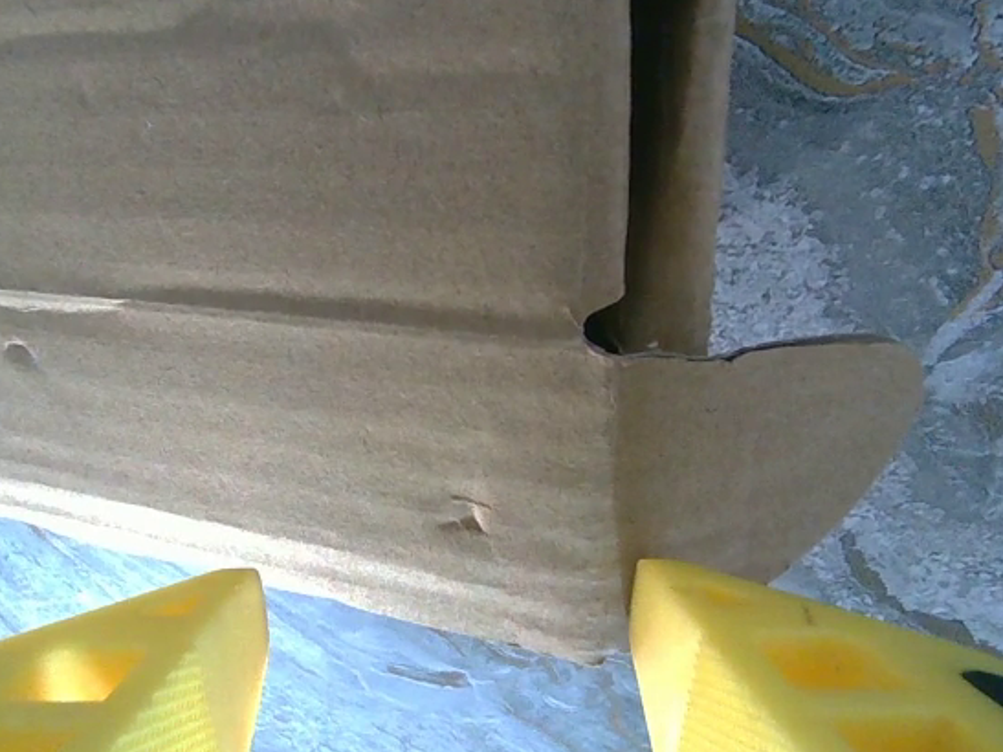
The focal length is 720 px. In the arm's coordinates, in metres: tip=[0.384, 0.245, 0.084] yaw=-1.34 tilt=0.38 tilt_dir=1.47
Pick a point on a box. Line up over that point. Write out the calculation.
Box: at (268, 215)
Spot straight below the gripper: (470, 558)
Offset right in the picture ≈ -0.031 m
Offset up in the picture ≈ 0.046 m
Picture right, in the arm's axes = (cos(yaw), sin(yaw)) = (cos(-1.34), sin(-1.34)) = (0.229, -0.973)
Picture up, in the arm's axes = (-sin(yaw), cos(yaw)) = (0.973, 0.229)
Move = offset right * picture right + offset up * picture up = -0.031 * (0.229, -0.973) + 0.046 * (0.973, 0.229) = (0.038, 0.041) m
Target = tip + move = (0.384, 0.245) + (0.038, 0.041) = (0.422, 0.286) m
Length of the move = sqrt(0.038^2 + 0.041^2) = 0.056 m
Lined up before moving (within 0.02 m)? 0.056 >= 0.02, so no
